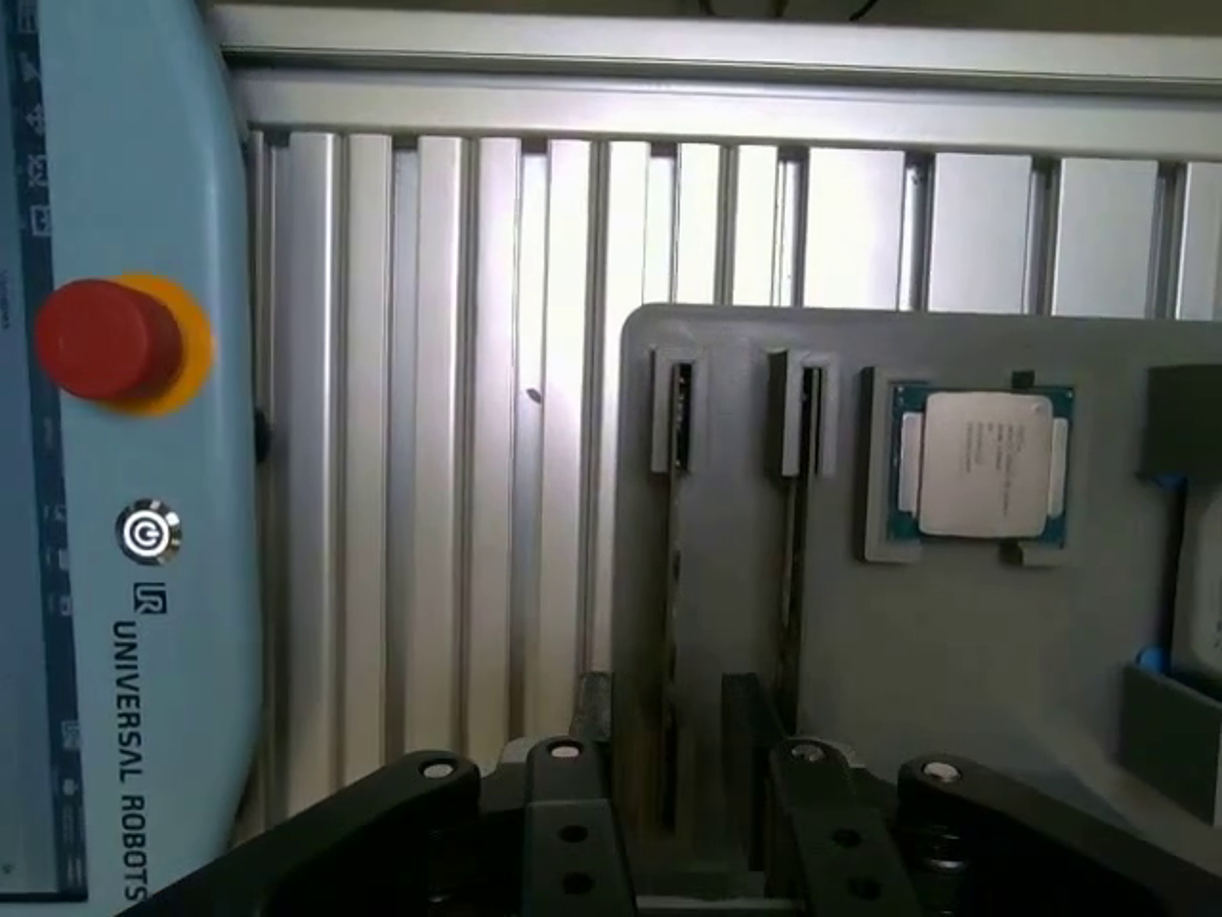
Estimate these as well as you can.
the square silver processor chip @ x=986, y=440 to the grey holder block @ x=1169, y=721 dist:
10 centimetres
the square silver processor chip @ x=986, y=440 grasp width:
4 centimetres
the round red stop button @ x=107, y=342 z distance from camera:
18 centimetres
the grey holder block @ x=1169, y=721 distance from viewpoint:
22 centimetres
